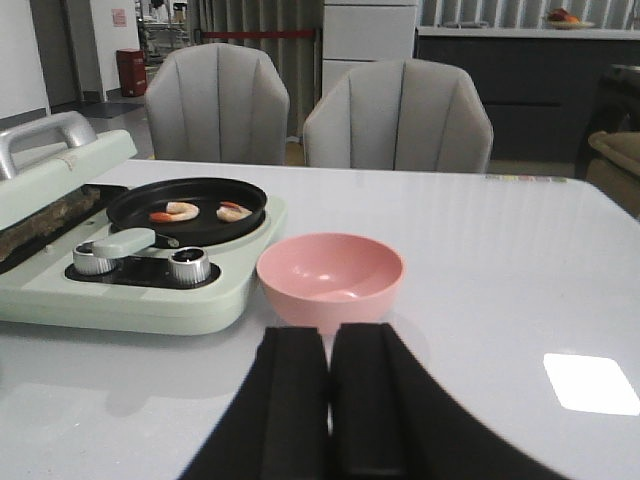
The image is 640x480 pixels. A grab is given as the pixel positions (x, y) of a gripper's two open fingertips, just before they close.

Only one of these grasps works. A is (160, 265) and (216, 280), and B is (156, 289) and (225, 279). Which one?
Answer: A

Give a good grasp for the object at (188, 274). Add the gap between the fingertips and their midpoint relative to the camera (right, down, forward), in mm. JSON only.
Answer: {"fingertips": [[156, 275], [223, 267]], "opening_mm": 54, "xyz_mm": [-107, 36, 415]}

